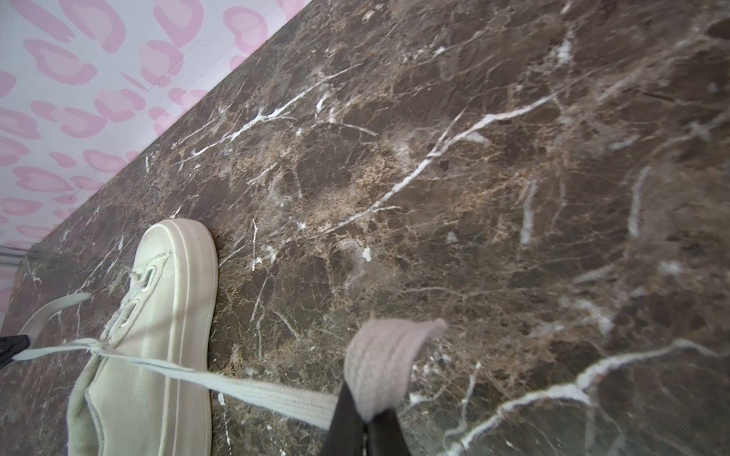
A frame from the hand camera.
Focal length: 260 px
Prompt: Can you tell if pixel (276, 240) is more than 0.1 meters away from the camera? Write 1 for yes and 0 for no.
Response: 1

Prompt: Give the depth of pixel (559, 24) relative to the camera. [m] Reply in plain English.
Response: The image puts pixel (559, 24) at a depth of 0.193 meters.

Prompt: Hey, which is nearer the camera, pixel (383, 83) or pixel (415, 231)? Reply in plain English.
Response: Depth-wise, of pixel (383, 83) and pixel (415, 231), the nearer is pixel (415, 231).

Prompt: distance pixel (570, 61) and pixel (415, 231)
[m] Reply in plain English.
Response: From pixel (570, 61) to pixel (415, 231) it is 0.158 meters.

